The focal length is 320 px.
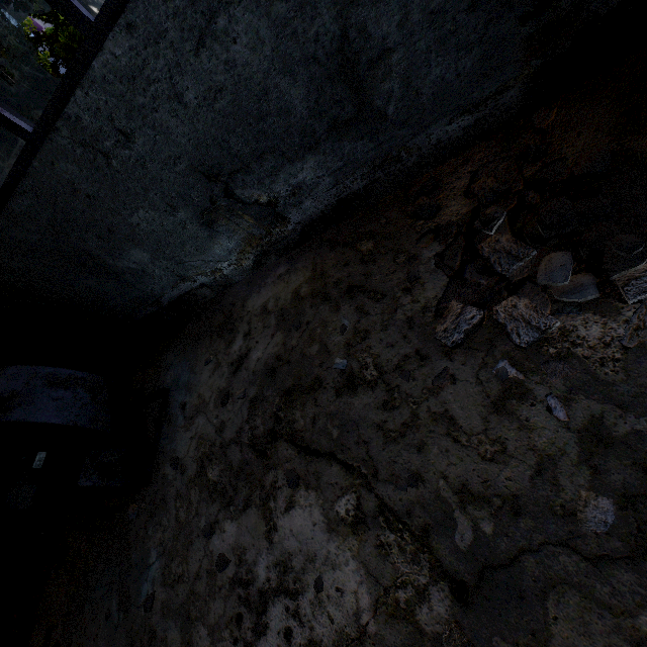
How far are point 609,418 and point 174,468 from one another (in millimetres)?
4417

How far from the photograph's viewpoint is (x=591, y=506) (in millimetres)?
1741

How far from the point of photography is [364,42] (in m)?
2.52

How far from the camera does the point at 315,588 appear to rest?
2479 millimetres

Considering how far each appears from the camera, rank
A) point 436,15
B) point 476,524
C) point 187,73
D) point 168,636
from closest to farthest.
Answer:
point 476,524 → point 436,15 → point 187,73 → point 168,636

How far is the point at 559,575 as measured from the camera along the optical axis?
1.74m

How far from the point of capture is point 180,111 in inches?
114

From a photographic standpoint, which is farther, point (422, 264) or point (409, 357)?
point (422, 264)

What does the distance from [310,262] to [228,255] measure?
1.23m

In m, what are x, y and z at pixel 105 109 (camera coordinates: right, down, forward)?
(-1.93, -1.90, 2.87)

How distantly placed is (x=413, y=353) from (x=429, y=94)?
2.27m

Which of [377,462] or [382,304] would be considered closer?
[377,462]

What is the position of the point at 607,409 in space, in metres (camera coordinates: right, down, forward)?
(1.65, 0.50, 1.89)

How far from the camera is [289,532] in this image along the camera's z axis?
111 inches

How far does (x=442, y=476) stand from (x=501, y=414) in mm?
595

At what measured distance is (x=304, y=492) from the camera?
113 inches

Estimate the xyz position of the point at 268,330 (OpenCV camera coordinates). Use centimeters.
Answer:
(-70, 8, 412)

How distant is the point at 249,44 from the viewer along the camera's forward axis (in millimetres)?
2504

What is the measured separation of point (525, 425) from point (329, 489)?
161cm

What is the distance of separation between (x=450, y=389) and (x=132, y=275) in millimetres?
4651

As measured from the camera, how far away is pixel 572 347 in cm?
211

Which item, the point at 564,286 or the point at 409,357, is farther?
the point at 409,357

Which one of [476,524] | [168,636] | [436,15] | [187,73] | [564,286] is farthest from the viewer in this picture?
[168,636]
